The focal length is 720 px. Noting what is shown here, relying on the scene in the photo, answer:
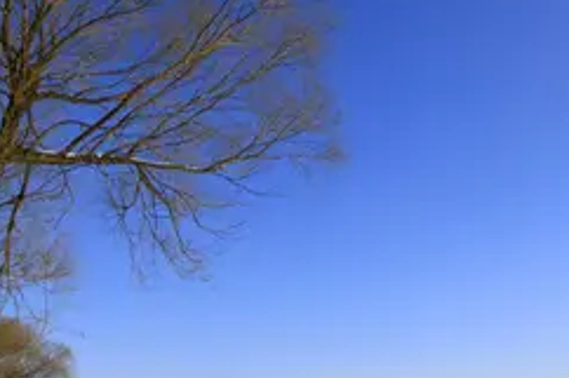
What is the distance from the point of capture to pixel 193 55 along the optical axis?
21.0 feet

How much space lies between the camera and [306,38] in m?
6.86

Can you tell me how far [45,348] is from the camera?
90.0 ft

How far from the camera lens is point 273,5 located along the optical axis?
664 cm

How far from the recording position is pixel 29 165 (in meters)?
6.32

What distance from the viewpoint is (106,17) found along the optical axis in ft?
20.4

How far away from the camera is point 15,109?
5937 mm

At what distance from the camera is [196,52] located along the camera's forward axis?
6.41 m
